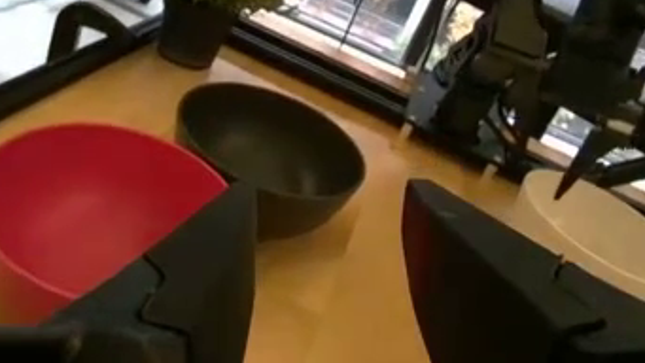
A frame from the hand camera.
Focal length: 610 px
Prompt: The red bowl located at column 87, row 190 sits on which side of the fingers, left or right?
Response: left

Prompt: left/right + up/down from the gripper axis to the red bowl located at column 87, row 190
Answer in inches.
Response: left by 5.0; down by 5.4

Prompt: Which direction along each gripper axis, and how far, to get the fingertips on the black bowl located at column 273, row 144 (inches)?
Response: left by 0.3; down by 6.7; forward by 15.7

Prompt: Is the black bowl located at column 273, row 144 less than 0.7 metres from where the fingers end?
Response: Yes

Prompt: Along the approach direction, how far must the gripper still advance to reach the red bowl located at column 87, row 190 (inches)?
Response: 10.0

